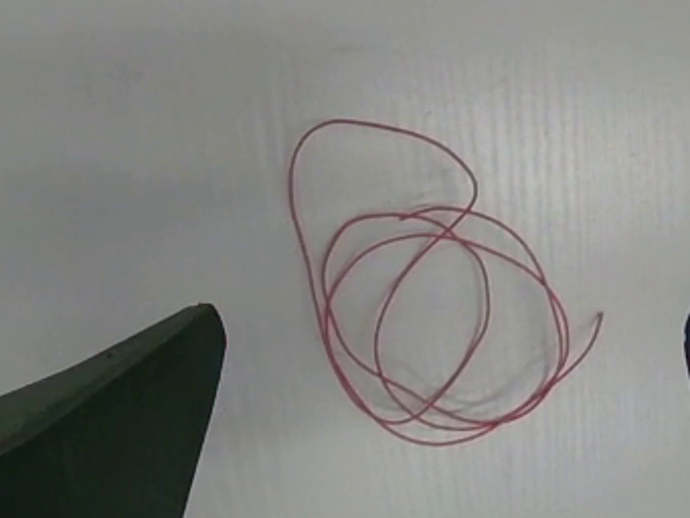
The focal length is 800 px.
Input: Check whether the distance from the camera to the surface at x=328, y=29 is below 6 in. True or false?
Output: False.
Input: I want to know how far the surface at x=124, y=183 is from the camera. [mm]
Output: 270 mm.
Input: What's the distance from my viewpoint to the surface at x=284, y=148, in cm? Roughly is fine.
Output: 27 cm.
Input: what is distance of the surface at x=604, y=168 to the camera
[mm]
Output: 274 mm.
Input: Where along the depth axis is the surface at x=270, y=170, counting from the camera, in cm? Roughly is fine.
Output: 27 cm.
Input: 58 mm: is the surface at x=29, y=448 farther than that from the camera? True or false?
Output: True.
